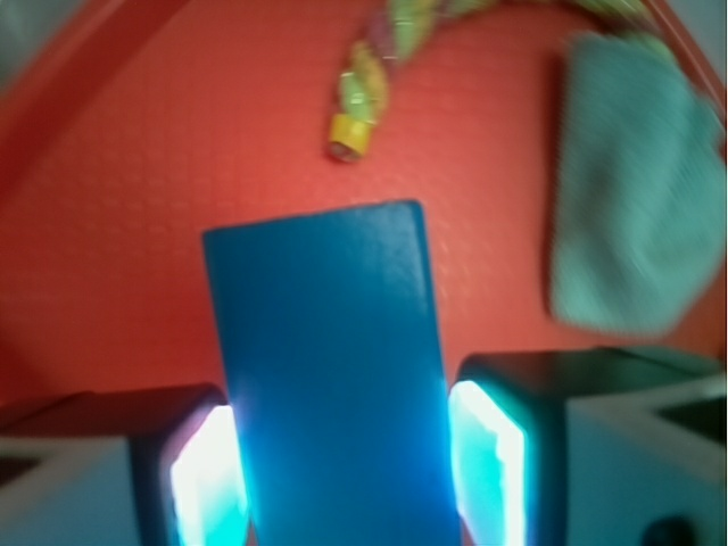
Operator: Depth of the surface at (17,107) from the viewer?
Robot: Somewhere near 0.111 metres.
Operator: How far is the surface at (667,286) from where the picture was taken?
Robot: The surface at (667,286) sits about 0.115 metres away.
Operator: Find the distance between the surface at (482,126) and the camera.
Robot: 0.134 metres, roughly.
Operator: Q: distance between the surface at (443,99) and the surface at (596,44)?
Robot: The distance is about 0.053 metres.
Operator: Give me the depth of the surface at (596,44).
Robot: 0.114 metres or so.
